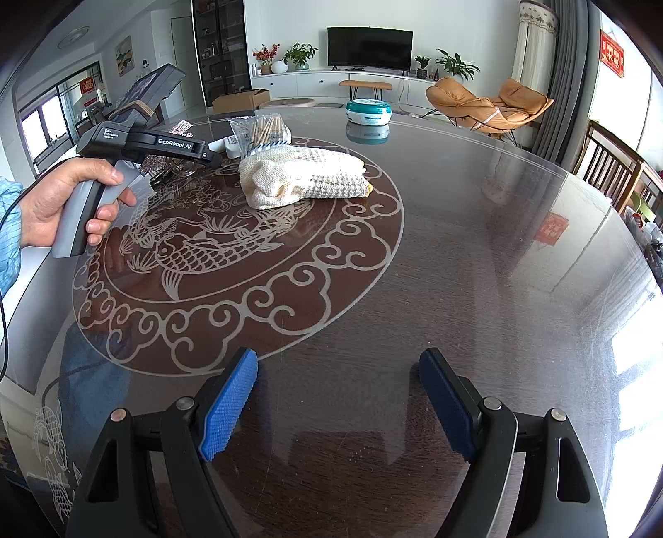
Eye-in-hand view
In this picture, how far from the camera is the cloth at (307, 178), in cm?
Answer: 17.4 cm
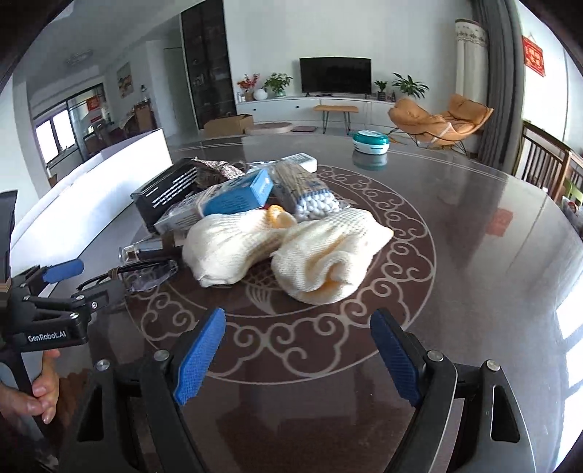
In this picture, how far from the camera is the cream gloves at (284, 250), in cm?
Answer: 15.5 cm
